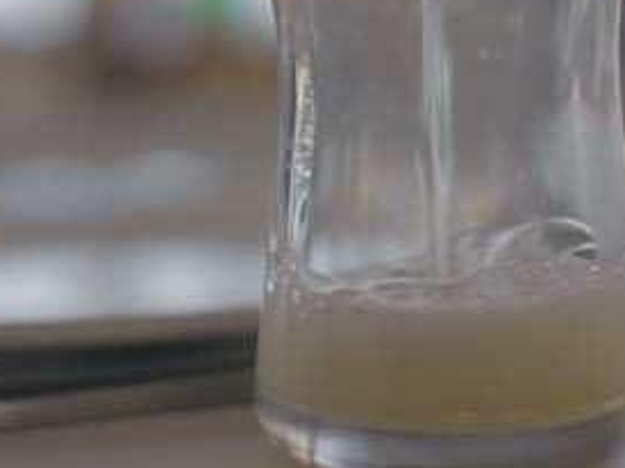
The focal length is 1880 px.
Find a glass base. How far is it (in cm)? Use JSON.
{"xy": [439, 448], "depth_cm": 30.0}
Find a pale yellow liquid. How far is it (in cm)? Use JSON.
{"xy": [462, 348], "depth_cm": 30.0}
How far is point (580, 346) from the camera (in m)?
0.306
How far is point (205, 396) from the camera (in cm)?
34.7
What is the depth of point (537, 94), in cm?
31.7
